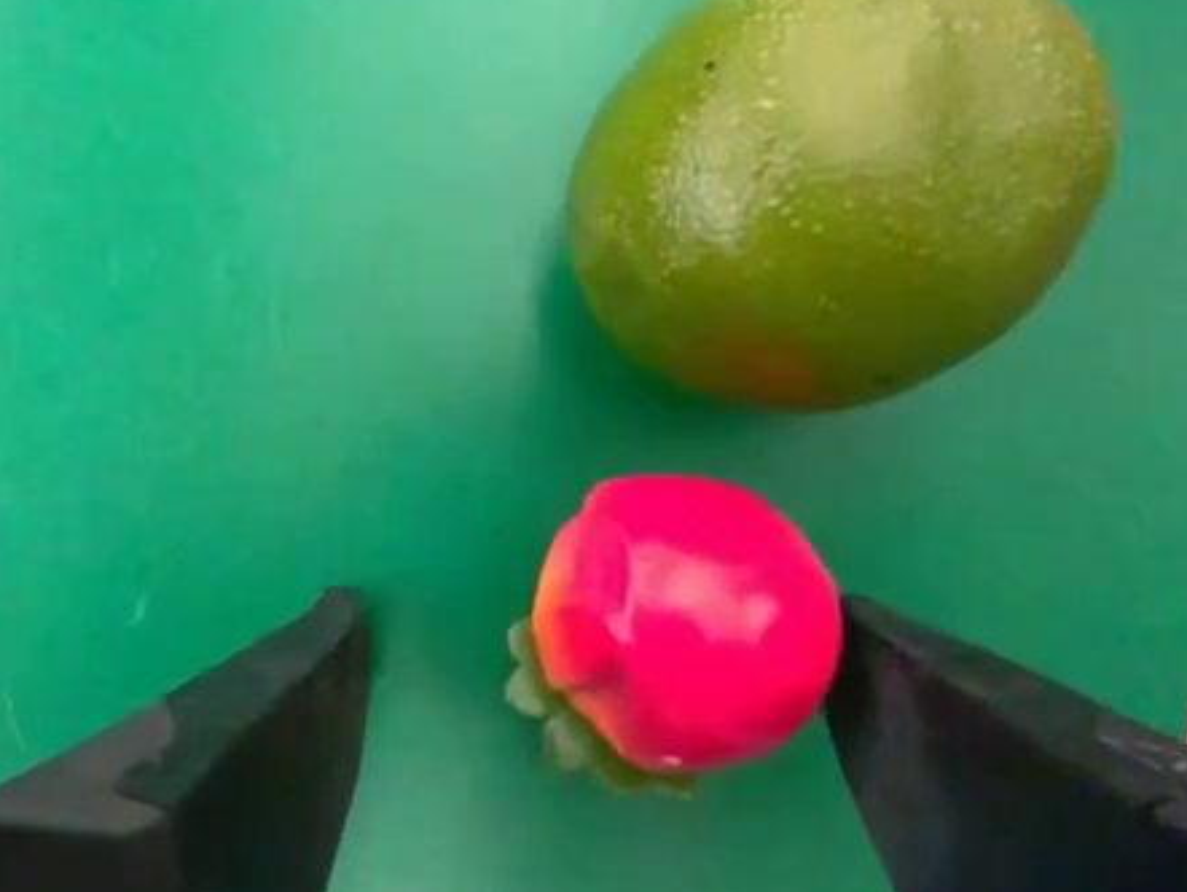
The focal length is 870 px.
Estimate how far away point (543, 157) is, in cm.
11.1
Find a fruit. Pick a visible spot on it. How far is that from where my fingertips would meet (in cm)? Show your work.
Where the fingertips would meet: pixel (598, 628), depth ≈ 11.0 cm
Fruit: pixel (841, 173), depth ≈ 6.9 cm
Ahead = object depth - fingertip depth = 6.9 - 11.0 = -4.1 cm
Right of the fingertips ≈ 1.6 cm
Down from the fingertips ≈ -4.3 cm
Distance = sqrt(ahead^2 + right^2 + down^2) = sqrt((-4.1)^2 + 1.6^2 + (-4.3)^2) = 6.2 cm
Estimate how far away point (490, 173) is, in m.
0.110
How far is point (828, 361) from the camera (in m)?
0.078
